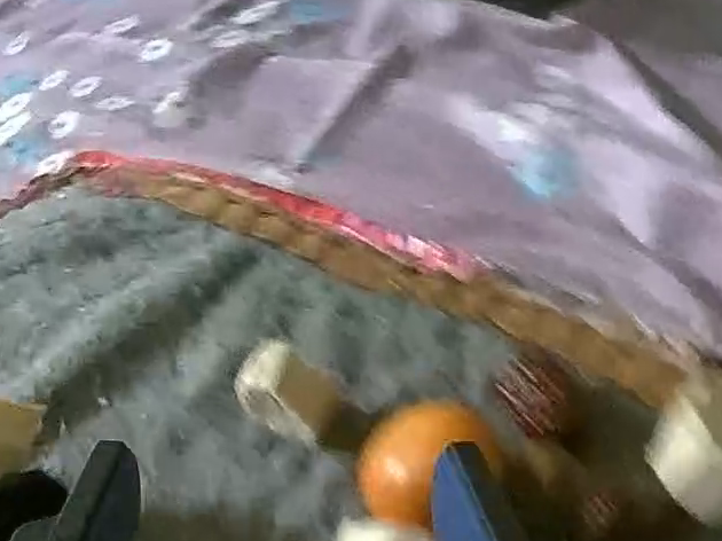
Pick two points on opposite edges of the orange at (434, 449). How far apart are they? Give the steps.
Physical size: about 3.3 cm
Edge pixels: (367, 507), (477, 413)
Apparent size = sqrt((477 - 367)^2 + (507 - 413)^2) = 145 px
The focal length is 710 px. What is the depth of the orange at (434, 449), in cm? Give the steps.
Depth = focal length * physical size / apparent size = 710 * 3.3 / 145 = 16.2 cm
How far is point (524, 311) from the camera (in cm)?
19.8
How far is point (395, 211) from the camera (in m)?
0.243
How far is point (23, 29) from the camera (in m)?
0.458
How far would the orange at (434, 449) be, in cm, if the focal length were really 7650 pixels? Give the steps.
Depth = focal length * physical size / apparent size = 7650 * 3.3 / 145 = 174.1 cm
